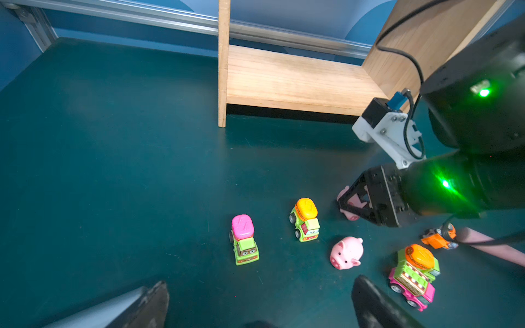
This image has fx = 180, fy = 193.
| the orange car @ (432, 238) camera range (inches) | 11 |
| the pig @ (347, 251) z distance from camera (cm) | 24 |
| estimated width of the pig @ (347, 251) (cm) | 4 |
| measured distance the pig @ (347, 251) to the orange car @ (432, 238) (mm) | 166 |
